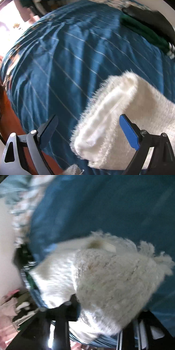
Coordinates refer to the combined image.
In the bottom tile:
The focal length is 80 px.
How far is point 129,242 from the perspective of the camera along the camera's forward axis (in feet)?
0.217

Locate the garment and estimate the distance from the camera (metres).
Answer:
[107,277], 0.067 metres

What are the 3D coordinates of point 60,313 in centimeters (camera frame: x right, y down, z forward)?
(-2.6, 4.6, 6.2)

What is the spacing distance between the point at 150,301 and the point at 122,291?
4.4 centimetres

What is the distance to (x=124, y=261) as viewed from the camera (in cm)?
6.4

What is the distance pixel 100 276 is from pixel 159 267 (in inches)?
2.25

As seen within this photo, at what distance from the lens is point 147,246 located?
58mm

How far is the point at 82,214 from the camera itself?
80 mm

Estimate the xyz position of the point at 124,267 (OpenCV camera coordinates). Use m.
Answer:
(0.030, 0.004, 0.063)

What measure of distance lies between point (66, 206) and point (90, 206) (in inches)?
1.42

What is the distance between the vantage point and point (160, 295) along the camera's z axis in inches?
2.22

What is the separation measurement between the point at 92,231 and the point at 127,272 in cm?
5.3

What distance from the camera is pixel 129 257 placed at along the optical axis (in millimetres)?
64

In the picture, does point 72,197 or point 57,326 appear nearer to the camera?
point 57,326

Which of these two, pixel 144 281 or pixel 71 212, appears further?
pixel 71 212

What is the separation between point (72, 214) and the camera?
86 mm

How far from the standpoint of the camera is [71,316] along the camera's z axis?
6.4 cm

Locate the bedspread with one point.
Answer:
[134,208]
